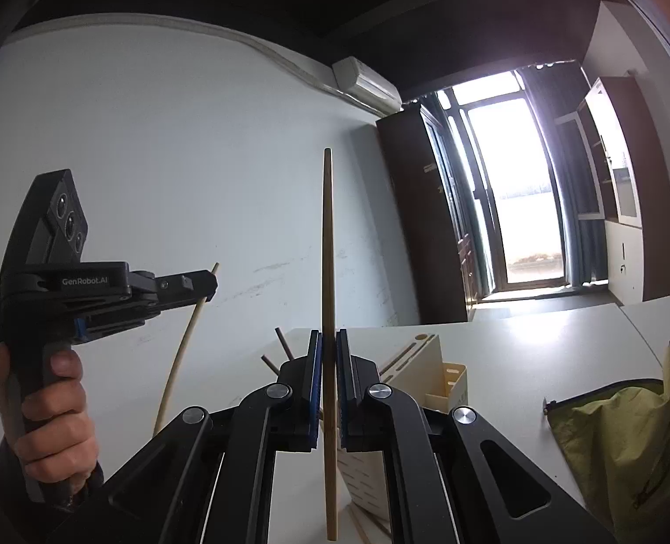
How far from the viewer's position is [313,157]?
4.660ft

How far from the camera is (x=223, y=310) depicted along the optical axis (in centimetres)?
95.3

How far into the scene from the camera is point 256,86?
1.127 m

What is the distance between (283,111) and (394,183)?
3.761 ft

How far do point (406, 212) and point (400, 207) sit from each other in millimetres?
58

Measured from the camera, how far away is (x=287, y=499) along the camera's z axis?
28.5 centimetres

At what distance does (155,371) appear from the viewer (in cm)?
71.9

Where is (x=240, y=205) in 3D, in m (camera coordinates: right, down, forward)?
(-0.392, -0.276, 1.047)

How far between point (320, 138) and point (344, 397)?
5.400 ft

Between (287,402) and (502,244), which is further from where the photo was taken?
(502,244)

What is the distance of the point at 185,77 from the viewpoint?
0.816 metres

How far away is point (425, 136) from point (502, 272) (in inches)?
70.00

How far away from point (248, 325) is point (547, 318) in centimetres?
103.3

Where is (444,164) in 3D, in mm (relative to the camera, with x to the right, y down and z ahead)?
(925, -910, 2028)

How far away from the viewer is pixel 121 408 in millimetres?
588

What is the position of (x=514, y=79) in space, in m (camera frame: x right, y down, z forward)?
(1.961, -2.117, 1.877)

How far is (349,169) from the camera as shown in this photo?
66.00 inches

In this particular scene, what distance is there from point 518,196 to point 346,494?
308.3 cm

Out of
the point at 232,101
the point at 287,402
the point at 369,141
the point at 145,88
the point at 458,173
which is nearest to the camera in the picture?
the point at 287,402

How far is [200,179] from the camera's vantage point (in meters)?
0.912

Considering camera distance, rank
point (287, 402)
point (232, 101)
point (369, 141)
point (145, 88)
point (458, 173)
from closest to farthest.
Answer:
point (287, 402)
point (145, 88)
point (232, 101)
point (369, 141)
point (458, 173)

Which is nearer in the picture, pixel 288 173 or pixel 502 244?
pixel 288 173

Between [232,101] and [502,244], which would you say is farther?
[502,244]
